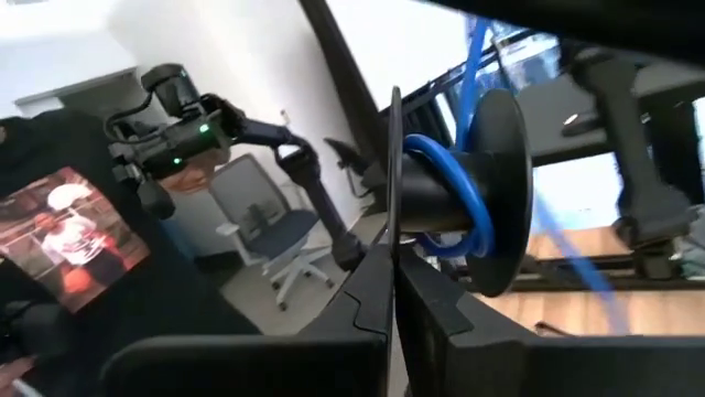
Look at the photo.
(1) Distance from camera: which is greater, the spot at pixel x=613, y=115 or the spot at pixel x=342, y=117?
Solution: spot at pixel x=342, y=117
(2) How big is the depth gap between the spot at pixel x=58, y=68 and the spot at pixel x=445, y=301? I need it in feet. No need to be exact. Digits only.
Solution: 8
(3) Which lies at a shorter distance from the camera: the spot at pixel x=689, y=106 or the spot at pixel x=447, y=43?
Solution: spot at pixel x=689, y=106
(4) Determine whether the spot at pixel x=53, y=66 is located at a distance greater than 3 feet from the camera. Return a boolean.
Solution: true
